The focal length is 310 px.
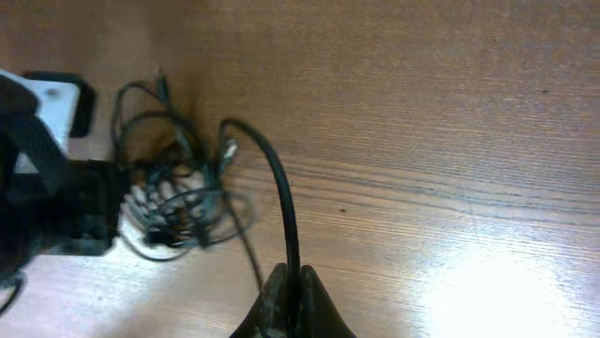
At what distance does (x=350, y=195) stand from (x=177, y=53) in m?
0.198

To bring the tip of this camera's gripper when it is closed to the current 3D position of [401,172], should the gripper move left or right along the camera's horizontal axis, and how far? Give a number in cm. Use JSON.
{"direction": "right", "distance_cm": 8.8}

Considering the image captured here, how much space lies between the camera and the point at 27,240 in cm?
17.2

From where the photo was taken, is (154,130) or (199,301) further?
(199,301)

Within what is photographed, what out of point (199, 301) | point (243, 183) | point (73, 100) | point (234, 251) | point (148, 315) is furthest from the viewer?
point (148, 315)

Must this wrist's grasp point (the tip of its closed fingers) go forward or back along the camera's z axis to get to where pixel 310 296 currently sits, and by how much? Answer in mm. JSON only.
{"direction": "back", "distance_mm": 24}

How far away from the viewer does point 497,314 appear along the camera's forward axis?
27.0 cm

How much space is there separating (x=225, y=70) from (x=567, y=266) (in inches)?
12.92

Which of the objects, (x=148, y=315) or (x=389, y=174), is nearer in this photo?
(x=389, y=174)

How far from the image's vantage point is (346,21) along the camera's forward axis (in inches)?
9.20

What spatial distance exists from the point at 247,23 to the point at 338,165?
0.141 metres

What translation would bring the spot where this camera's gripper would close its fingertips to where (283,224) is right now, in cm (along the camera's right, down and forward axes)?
(-1.3, 1.9, 19.4)

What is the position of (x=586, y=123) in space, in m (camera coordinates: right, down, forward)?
(0.209, -0.032, 0.218)

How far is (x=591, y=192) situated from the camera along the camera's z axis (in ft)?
0.751

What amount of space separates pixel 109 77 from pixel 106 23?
0.047m

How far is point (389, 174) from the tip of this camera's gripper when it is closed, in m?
0.183

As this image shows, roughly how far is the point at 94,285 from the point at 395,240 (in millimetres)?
359

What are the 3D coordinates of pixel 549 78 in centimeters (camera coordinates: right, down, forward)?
(18.1, -6.4, 21.6)

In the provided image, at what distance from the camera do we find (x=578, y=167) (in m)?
0.226

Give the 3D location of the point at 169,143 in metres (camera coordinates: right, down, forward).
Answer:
(-0.124, -0.024, 0.294)

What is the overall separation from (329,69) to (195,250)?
0.226 metres

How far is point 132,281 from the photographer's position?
353 mm

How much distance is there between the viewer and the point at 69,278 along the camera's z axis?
0.375m

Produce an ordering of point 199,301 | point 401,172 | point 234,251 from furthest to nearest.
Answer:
point 199,301
point 234,251
point 401,172

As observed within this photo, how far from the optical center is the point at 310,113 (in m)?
0.258

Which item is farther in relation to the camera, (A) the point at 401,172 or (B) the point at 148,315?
(B) the point at 148,315

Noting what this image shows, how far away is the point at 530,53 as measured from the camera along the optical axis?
0.703 ft
